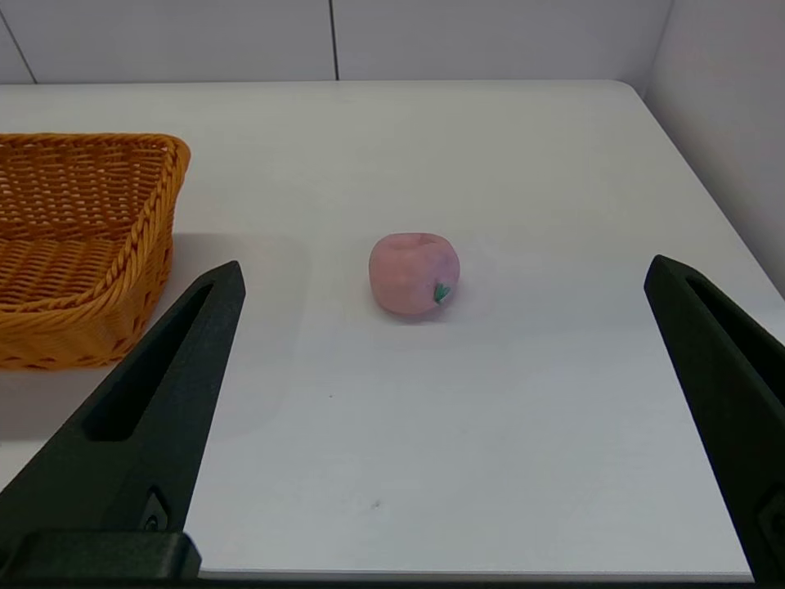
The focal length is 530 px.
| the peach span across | 6.4 cm |
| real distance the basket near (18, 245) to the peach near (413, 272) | 35.1 cm |
